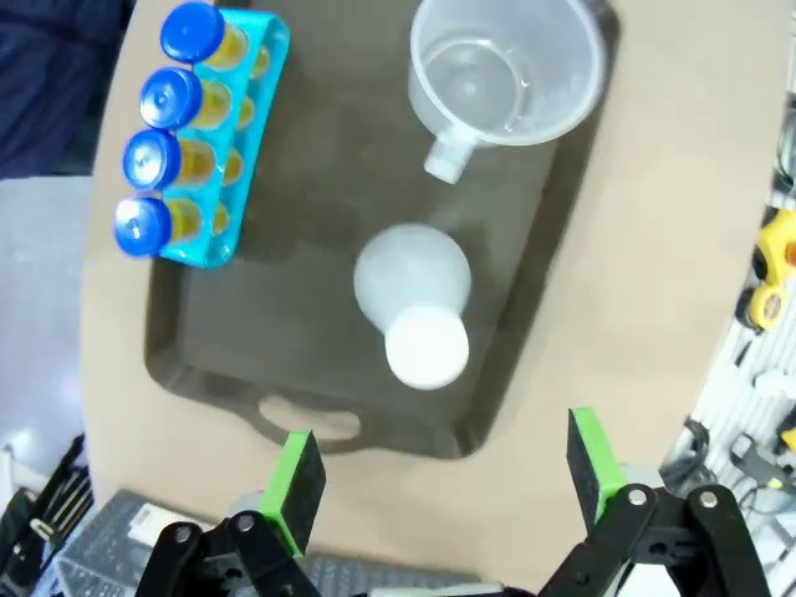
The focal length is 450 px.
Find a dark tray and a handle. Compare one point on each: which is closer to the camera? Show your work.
Dark tray: pixel (246, 332), depth ≈ 34.6 cm
Handle: pixel (454, 146), depth ≈ 21.5 cm
Comparison: 21.5 < 34.6
Closer: handle
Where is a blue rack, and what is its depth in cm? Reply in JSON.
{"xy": [203, 251], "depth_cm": 27.1}
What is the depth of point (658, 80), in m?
0.29
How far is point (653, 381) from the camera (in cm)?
37.6
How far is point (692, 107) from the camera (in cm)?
30.1
